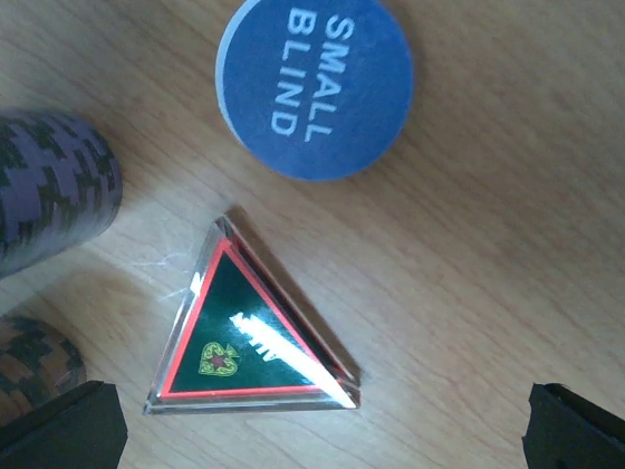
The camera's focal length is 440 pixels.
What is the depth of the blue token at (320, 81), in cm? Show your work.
Actual span ≈ 4.8 cm
Endpoints: (217, 81), (413, 81)
Span in pixels = 413 - 217 = 196 px
Depth = focal length · actual span / span in pixels = 440 · 4.8 / 196 = 10.8 cm
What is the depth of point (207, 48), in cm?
11.4
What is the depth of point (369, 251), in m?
0.13
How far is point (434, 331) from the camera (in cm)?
13.2
